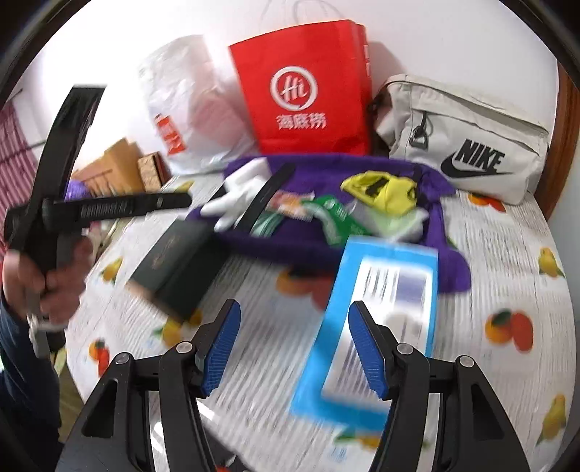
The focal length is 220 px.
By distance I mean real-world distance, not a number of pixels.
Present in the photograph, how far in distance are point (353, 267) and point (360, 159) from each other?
0.24m

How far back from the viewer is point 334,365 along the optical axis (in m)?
0.14

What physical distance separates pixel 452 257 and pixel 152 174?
99.9 centimetres

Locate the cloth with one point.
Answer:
(363, 167)

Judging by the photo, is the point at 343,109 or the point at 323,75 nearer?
the point at 323,75

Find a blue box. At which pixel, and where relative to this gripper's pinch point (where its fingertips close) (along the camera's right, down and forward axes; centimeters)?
(406,308), offset (8.2, 1.0, 1.9)

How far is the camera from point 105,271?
0.34 m

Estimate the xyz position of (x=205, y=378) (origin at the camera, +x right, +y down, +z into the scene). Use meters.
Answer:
(-0.032, 0.046, 0.065)

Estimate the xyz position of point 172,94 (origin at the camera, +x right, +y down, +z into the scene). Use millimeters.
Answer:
(-239, -298, 312)

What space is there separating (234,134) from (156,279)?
34.7 centimetres

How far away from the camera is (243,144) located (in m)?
0.45

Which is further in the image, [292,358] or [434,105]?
[434,105]

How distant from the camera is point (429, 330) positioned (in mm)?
134

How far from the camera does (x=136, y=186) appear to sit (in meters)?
0.80

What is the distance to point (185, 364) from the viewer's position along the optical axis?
6.7 cm

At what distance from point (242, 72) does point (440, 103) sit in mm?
349

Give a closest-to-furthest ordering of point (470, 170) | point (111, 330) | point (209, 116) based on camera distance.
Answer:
point (111, 330) → point (470, 170) → point (209, 116)

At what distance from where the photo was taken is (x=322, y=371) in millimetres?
135

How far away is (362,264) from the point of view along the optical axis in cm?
18.2

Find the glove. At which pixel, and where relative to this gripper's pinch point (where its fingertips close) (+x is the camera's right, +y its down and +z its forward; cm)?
(236, 196), offset (-8.3, -10.7, 17.1)

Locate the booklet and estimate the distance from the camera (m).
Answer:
[174, 265], 0.219 m
